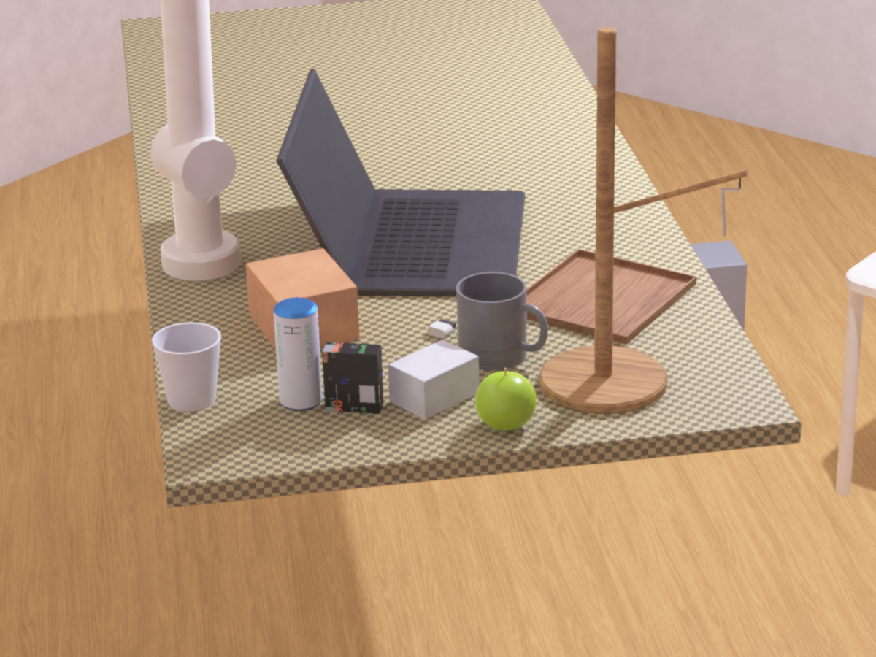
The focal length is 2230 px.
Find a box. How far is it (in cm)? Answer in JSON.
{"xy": [433, 379], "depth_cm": 270.6}
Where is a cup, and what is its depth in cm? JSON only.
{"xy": [188, 364], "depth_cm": 271.2}
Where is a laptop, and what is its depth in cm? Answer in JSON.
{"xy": [391, 221], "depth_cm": 321.6}
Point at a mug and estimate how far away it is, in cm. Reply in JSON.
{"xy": [496, 320], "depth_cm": 279.6}
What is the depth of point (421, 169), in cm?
341.4
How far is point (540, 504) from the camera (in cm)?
426.1
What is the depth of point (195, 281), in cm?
307.9
